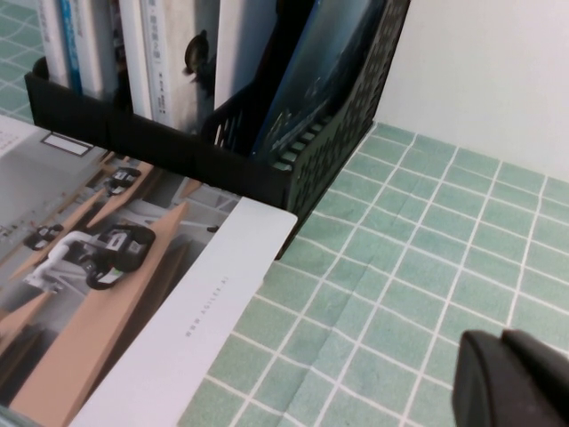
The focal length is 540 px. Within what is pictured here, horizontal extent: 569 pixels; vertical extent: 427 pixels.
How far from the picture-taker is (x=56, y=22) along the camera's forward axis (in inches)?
16.93

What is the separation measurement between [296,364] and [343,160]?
23.8 cm

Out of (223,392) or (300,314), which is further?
(300,314)

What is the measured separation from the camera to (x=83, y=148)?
18.11 inches

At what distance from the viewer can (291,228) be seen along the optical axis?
1.311 ft

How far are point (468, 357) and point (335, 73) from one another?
16.93 inches

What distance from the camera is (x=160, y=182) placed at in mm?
430

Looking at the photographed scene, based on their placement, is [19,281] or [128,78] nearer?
[19,281]

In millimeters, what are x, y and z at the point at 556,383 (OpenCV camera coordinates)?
(46, 27, 89)

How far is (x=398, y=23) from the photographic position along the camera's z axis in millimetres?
508

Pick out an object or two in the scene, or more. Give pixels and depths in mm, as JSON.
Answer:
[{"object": "holder", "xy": [347, 116], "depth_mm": 473}]

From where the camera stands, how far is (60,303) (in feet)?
1.09

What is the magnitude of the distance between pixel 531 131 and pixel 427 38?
0.14 metres

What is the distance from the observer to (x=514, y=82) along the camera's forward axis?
0.53m

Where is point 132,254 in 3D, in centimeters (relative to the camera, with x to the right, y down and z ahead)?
(-10.0, 2.3, 36.9)

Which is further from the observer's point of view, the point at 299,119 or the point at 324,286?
the point at 299,119

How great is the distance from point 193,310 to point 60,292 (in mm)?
84

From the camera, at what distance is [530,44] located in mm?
499
